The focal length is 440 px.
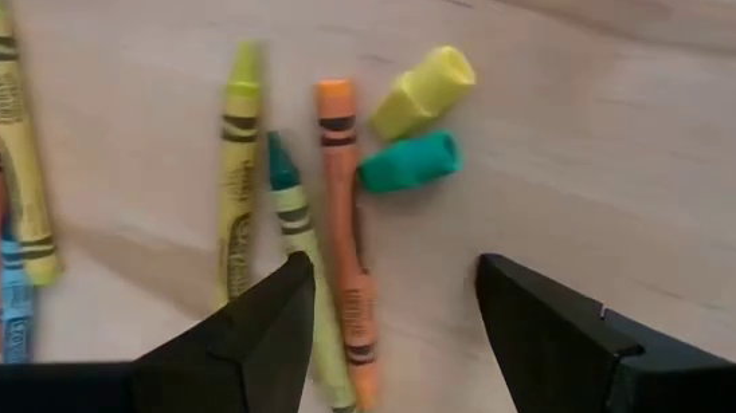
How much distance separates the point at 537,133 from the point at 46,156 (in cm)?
10.7

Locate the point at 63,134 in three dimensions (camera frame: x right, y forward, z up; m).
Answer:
(-0.068, 0.096, 0.016)

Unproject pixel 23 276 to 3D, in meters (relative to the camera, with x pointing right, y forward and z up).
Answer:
(-0.090, 0.112, -0.018)

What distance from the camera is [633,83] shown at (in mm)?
74

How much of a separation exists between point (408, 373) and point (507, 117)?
0.062 meters

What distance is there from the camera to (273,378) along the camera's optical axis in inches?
2.76

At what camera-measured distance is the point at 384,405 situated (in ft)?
0.353

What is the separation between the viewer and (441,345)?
0.324 ft

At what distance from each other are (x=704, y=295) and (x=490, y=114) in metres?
0.055

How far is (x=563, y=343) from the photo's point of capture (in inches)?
2.80

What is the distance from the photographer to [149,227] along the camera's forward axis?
10.1cm

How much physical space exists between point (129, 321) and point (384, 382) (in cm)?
6.8

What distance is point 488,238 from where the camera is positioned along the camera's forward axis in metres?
0.088

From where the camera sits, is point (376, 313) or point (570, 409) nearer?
point (570, 409)

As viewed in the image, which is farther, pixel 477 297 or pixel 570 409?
pixel 477 297

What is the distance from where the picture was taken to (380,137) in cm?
8.5

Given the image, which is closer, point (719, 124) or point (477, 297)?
point (719, 124)

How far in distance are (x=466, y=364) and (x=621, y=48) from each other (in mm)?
71

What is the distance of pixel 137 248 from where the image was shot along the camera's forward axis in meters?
0.104

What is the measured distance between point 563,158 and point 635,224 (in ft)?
0.062

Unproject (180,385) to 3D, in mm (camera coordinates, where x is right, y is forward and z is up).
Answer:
(-18, 41, -17)
